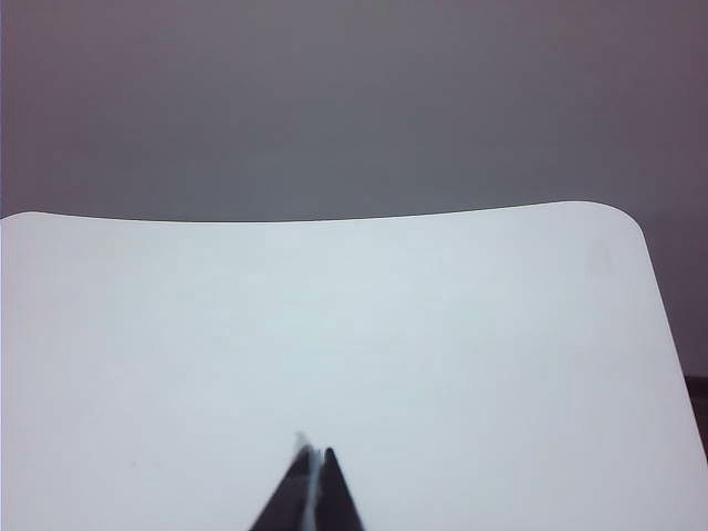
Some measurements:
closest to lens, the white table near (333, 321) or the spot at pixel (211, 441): spot at pixel (211, 441)
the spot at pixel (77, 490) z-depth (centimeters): 32
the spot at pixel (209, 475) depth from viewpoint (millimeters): 313
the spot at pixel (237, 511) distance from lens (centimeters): 29
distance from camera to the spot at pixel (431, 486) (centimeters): 29
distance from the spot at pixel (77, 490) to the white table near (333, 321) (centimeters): 20
